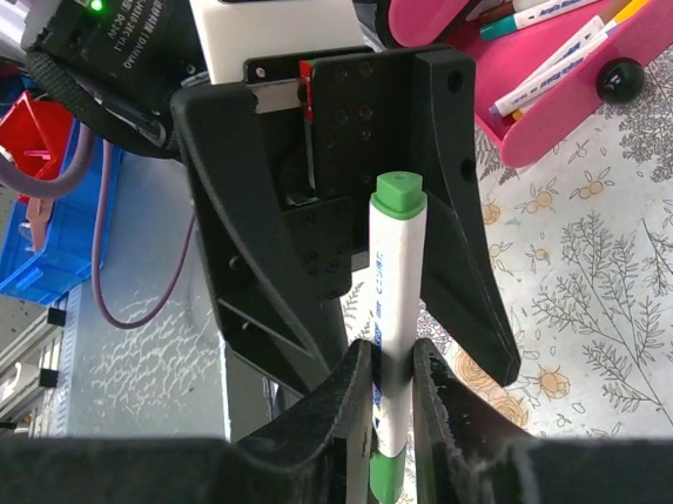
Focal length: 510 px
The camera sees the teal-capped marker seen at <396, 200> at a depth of 0.11 m.
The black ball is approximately 0.03 m in width.
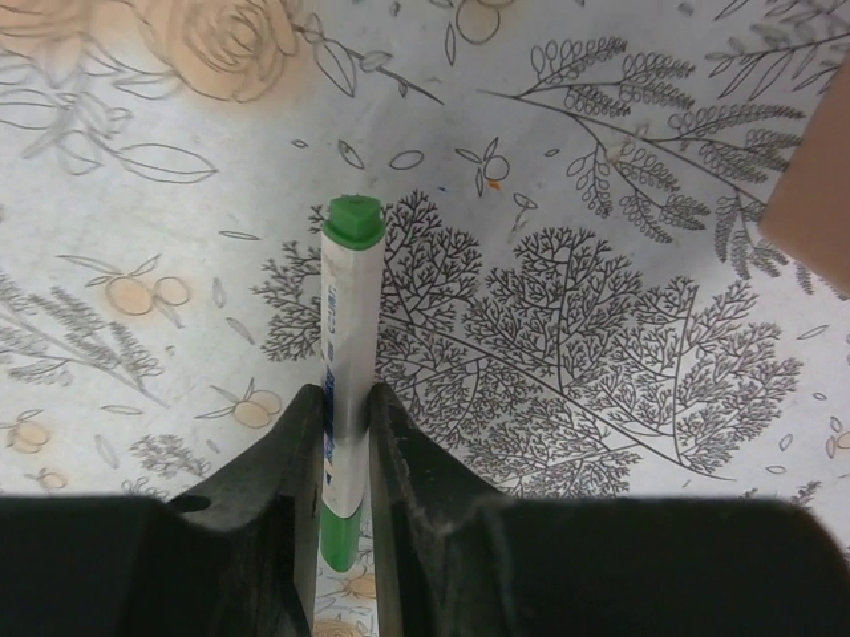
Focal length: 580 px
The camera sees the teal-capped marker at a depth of 0.11 m.
